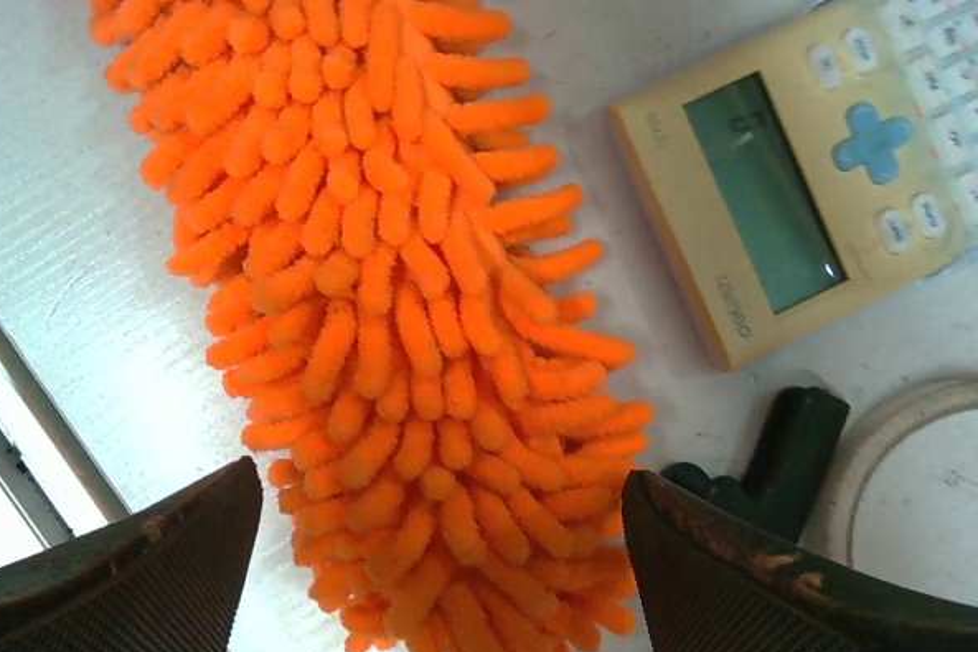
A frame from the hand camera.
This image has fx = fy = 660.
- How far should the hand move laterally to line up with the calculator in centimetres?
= right: 9.4
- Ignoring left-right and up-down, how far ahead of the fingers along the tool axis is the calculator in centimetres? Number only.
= 7.4
